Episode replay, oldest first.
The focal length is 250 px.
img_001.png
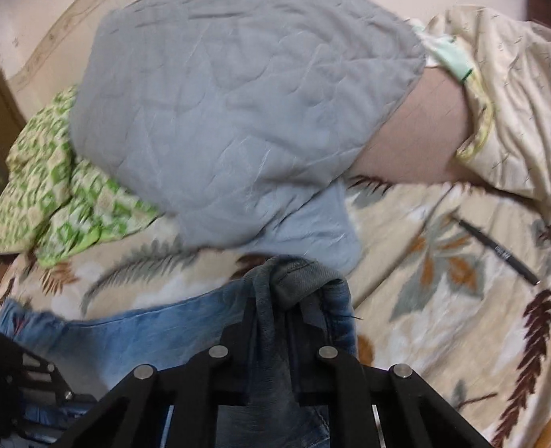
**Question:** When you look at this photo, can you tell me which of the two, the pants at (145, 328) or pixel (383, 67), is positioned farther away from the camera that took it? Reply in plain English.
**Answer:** pixel (383, 67)

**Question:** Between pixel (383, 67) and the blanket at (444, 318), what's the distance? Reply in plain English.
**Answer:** Straight line: 26.8 cm.

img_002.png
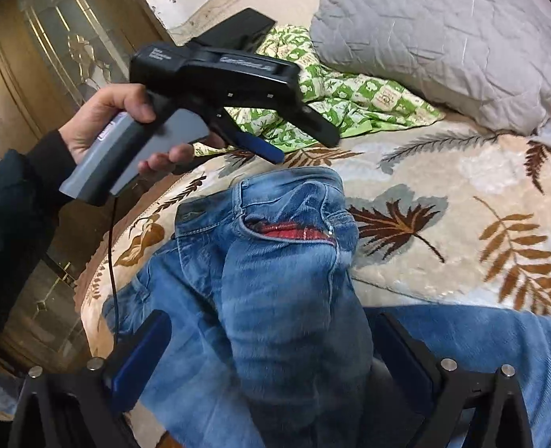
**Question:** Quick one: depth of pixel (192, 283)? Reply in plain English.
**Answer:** 23.0 cm.

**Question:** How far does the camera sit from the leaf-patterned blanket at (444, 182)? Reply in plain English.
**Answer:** 24.3 cm.

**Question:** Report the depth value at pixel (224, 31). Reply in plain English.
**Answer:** It's 14.0 cm away.

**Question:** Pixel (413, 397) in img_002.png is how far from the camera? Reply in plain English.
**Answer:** 6.1 cm from the camera.

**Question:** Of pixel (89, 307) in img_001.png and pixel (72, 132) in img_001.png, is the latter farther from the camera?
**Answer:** Yes.

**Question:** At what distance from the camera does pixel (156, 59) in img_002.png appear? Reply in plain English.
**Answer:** It's 12.1 cm away.

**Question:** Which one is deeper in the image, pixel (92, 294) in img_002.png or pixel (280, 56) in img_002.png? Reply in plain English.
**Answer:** Pixel (280, 56) in img_002.png, by depth.

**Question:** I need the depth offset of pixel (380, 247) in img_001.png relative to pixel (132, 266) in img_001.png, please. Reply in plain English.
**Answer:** Roughly -4.5 cm.

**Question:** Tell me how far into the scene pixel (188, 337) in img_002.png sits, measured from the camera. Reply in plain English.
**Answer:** Around 19.2 cm.

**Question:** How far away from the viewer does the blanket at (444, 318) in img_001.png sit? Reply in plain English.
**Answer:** 18.3 cm, roughly.

